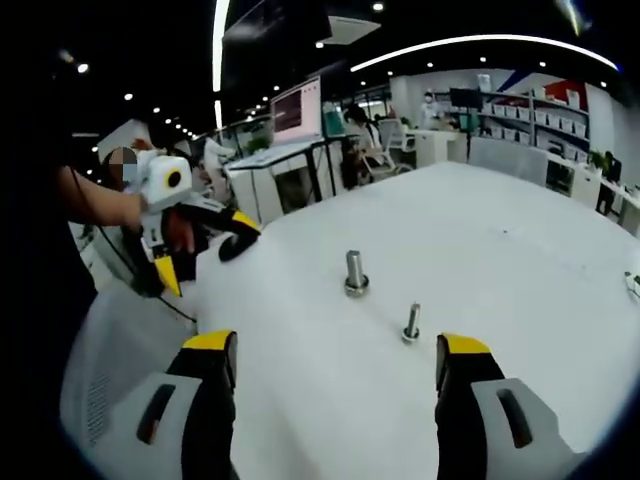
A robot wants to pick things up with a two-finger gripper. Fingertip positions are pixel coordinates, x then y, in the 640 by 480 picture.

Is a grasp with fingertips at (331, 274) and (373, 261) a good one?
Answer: Yes

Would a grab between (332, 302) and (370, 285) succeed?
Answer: No

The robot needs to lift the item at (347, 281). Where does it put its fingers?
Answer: [[342, 273], [365, 267]]

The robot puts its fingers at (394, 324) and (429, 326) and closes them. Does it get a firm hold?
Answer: Yes

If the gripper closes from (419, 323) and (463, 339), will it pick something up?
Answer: No

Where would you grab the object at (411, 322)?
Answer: [[391, 315], [434, 333]]

